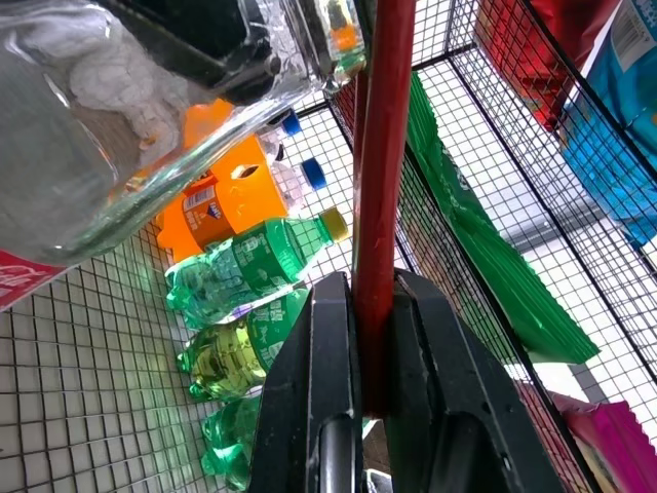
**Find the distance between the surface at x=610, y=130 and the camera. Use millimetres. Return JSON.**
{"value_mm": 253}

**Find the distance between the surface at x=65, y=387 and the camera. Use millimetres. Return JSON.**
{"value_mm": 197}

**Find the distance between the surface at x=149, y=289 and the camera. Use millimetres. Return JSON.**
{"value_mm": 317}

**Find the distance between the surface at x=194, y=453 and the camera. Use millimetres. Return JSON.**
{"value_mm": 285}

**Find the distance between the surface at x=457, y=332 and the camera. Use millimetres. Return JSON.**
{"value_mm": 72}

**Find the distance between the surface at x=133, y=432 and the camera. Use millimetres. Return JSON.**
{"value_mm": 232}

